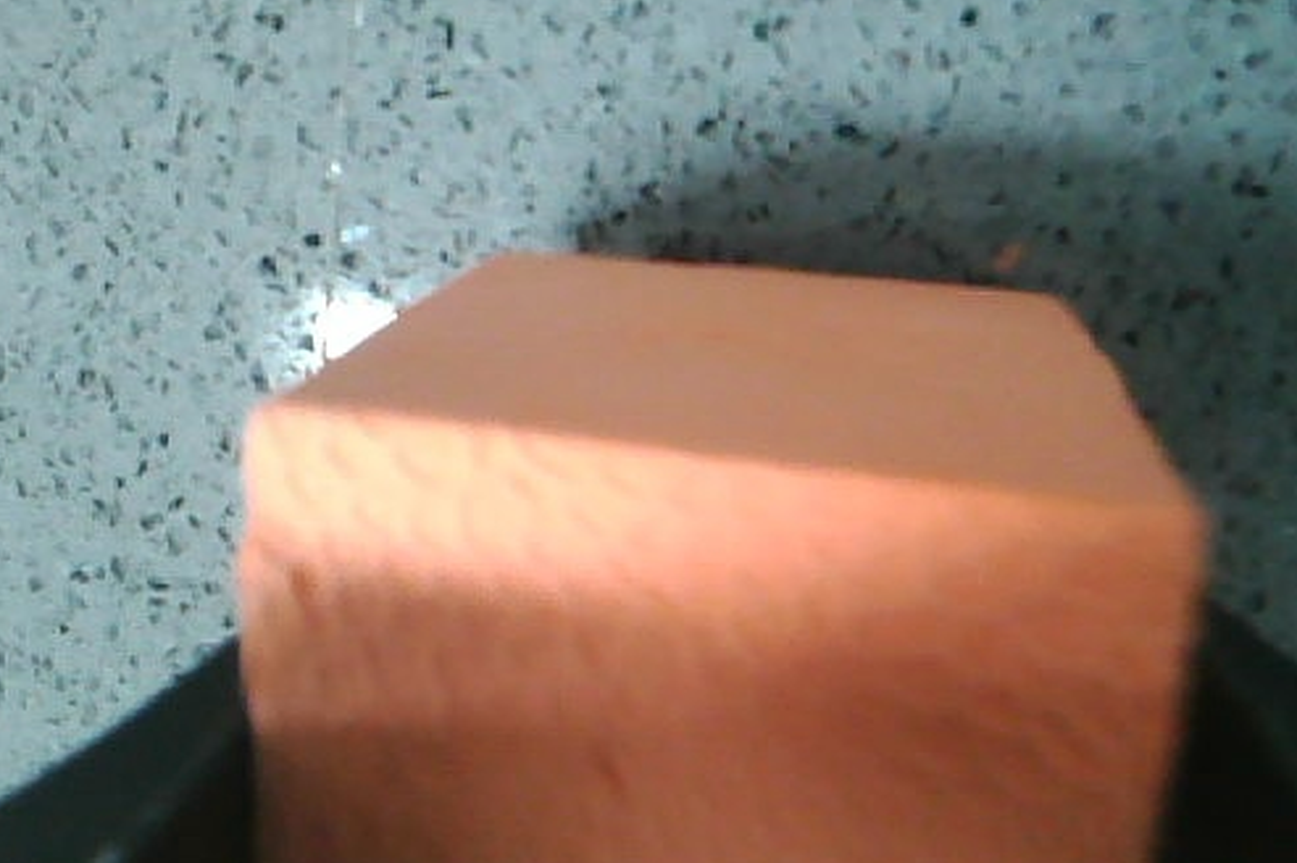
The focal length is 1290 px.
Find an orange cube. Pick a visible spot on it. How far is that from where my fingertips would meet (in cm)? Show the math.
Where the fingertips would meet: pixel (750, 635), depth ≈ 11.7 cm
Orange cube: pixel (714, 574), depth ≈ 8.3 cm
Forward = object depth - fingertip depth = 8.3 - 11.7 = -3.4 cm
Right of the fingertips ≈ -0.3 cm
Down from the fingertips ≈ -1.3 cm
Distance = √(forward² + right² + down²) = √((-3.4)² + (-0.3)² + (-1.3)²) = 3.7 cm
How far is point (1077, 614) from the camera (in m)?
0.081
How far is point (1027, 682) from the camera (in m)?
0.082
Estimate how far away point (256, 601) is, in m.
0.089
